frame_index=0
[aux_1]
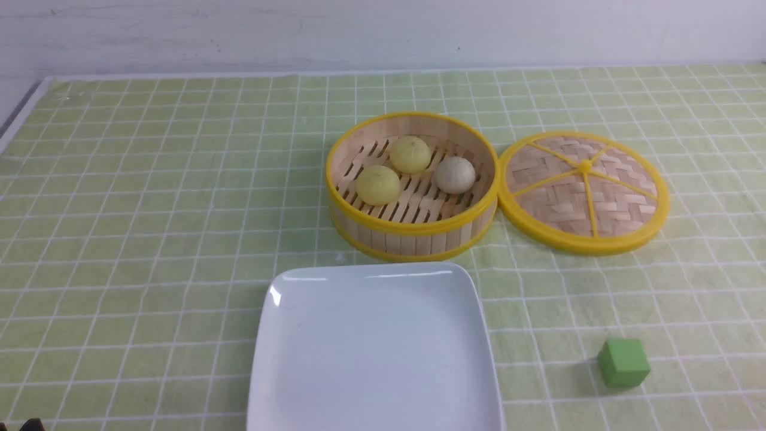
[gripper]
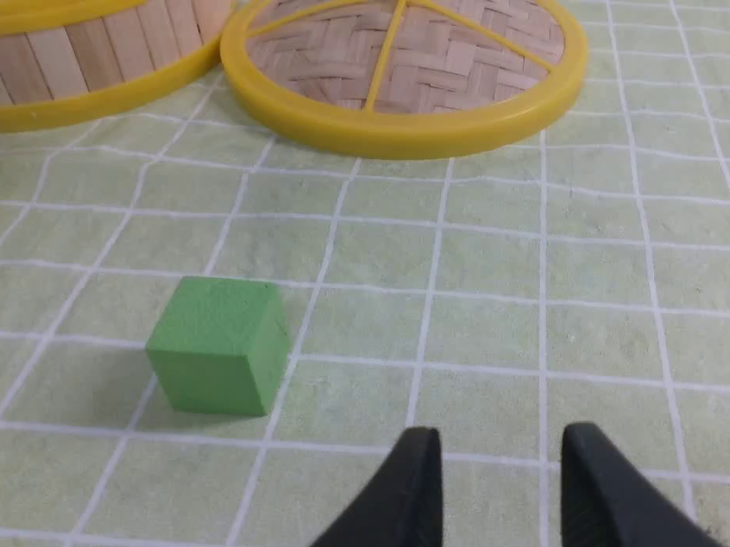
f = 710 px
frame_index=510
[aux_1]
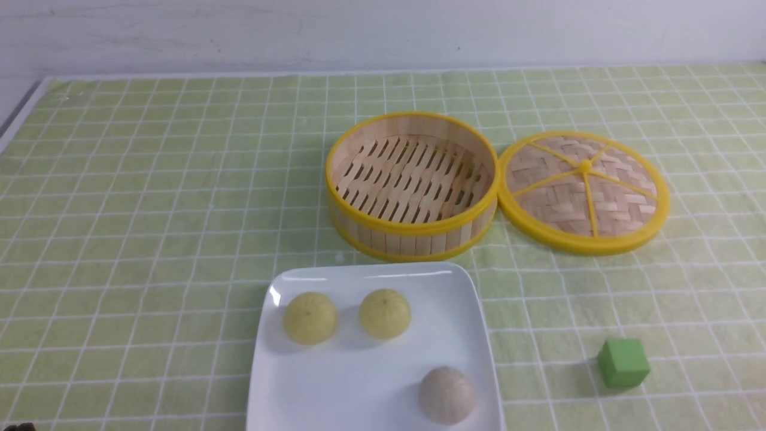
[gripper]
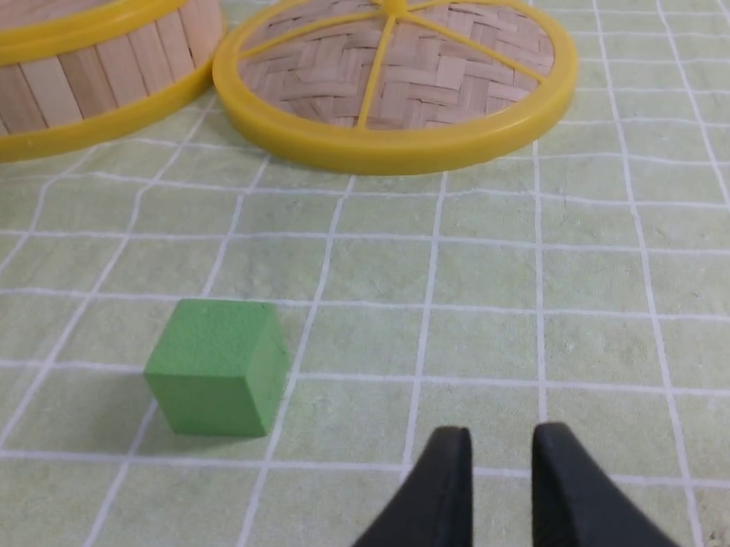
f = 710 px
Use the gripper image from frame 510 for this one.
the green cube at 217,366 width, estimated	51 mm.
